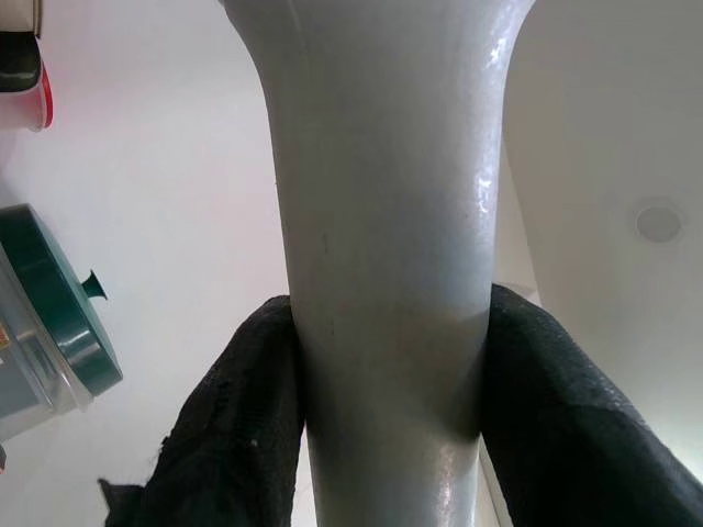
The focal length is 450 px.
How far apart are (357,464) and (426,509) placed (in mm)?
17

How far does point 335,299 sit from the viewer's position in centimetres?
7.4

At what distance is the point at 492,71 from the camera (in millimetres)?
66

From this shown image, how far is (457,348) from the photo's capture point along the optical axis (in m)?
0.07

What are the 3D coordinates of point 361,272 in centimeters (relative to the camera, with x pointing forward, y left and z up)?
(7.1, -0.1, -0.2)

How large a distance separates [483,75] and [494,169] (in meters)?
0.01

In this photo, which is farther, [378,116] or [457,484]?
[457,484]

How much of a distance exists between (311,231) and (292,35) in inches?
1.13

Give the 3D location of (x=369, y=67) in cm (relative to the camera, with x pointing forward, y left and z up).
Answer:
(6.1, -0.2, 2.7)

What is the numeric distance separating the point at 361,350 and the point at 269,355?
16 mm

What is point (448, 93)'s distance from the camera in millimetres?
64

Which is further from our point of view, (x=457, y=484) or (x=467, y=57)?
(x=457, y=484)

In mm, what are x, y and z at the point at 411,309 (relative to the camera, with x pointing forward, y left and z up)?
(71, -9, -7)

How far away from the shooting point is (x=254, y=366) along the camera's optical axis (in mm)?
74

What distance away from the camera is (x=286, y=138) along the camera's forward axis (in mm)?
72

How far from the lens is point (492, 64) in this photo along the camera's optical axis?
66 millimetres

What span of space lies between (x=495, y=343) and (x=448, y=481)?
0.03 meters

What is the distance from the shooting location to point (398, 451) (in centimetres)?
8.2

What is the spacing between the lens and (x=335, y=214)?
7.0cm

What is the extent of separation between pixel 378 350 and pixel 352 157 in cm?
3.1
